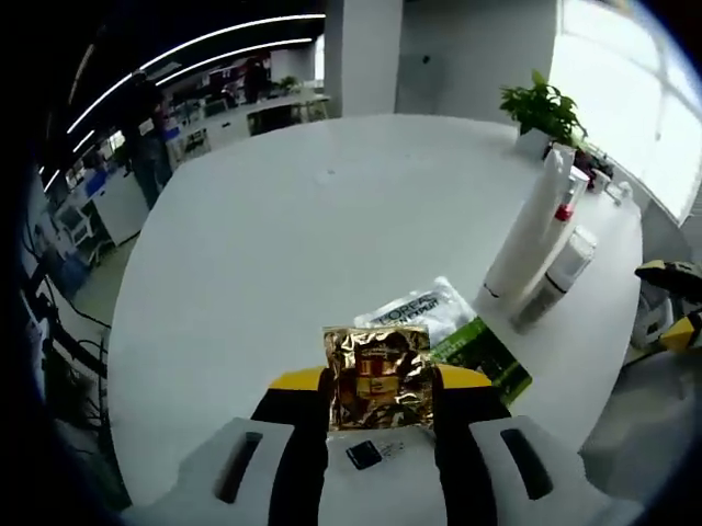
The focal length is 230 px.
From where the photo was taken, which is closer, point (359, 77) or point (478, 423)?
point (478, 423)

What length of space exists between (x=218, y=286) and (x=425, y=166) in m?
0.477

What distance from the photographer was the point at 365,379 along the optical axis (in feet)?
0.392

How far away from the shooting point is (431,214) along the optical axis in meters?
0.355

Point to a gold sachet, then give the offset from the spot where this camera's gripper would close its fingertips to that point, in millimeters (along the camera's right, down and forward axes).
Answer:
[380,375], offset (6, 7, -5)

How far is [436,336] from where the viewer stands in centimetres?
21.4

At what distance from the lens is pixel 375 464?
138 mm

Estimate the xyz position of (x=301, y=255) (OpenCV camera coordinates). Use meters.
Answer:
(-0.094, -0.018, 0.287)

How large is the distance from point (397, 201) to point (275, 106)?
1.994 m

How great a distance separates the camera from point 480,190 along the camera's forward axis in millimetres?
430

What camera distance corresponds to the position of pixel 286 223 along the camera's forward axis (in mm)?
332

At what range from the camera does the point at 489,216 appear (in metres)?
0.364

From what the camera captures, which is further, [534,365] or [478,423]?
[534,365]

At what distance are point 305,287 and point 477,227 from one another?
27.1cm

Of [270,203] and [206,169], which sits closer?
[270,203]

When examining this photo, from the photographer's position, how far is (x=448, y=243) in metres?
0.309

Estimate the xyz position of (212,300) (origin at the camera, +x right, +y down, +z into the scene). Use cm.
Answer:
(-20.0, 3.8, 23.4)

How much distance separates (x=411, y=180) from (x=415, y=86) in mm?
3014
